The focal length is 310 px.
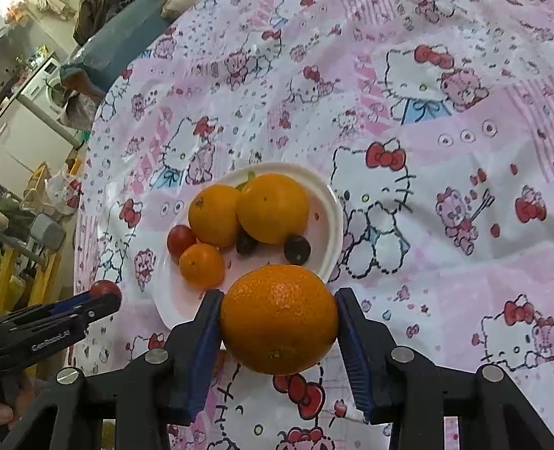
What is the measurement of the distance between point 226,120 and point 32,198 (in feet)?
6.535

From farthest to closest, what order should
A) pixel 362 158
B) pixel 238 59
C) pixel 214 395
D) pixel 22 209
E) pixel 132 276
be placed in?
pixel 22 209, pixel 238 59, pixel 132 276, pixel 362 158, pixel 214 395

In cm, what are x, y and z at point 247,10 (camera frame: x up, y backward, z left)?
(42.5, -51.3, 6.0)

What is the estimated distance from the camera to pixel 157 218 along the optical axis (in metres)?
0.371

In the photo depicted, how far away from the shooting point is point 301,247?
26.0cm

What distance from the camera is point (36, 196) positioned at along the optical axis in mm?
1611

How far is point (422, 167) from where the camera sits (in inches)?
9.51

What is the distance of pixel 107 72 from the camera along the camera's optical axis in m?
0.498

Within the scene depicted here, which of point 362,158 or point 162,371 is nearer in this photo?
point 162,371

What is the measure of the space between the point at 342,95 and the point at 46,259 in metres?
1.570

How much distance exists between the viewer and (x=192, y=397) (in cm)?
6.6

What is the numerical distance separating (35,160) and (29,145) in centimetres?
14.3

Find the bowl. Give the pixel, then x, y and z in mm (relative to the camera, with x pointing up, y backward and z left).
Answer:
(333, 231), at (-5, -253, -46)

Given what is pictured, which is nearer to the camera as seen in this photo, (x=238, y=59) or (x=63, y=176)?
(x=238, y=59)

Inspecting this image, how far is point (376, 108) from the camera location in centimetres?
30.6

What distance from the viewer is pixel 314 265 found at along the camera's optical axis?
0.840 ft

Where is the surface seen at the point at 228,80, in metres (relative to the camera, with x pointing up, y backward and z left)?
(0.232, -0.461, 0.079)

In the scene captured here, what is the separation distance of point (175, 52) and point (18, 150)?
222.3cm
